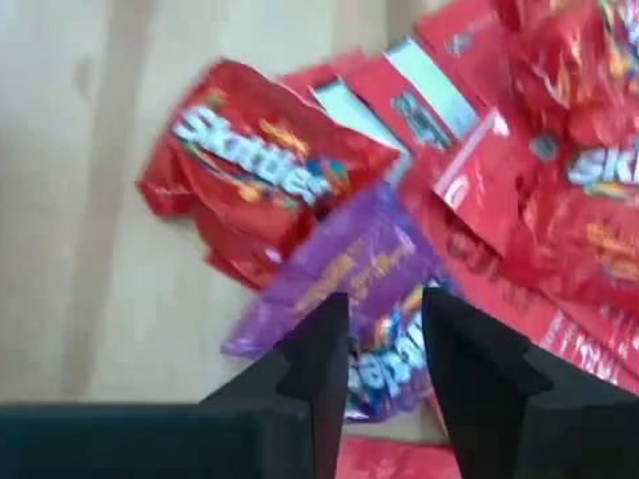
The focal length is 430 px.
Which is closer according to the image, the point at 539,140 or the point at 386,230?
the point at 386,230

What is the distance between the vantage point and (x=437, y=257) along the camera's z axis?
0.138 metres

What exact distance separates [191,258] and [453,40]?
14.5cm

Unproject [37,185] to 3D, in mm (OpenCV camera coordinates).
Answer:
(-97, -19, 155)

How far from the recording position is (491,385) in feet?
0.214

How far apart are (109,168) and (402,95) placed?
114 mm

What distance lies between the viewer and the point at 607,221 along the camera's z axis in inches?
5.59

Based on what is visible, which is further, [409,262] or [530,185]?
[530,185]

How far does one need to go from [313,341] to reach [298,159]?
87mm

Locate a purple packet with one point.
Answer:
(354, 288)

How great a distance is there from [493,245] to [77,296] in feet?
0.471

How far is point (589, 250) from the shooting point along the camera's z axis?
5.71 inches

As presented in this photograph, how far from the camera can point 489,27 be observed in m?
0.192

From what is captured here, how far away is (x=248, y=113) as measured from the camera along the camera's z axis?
0.510 feet

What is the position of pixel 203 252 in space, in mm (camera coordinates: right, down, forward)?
(-41, 4, 156)

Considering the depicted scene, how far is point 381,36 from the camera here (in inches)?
7.33

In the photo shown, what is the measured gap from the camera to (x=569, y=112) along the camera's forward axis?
6.28 inches
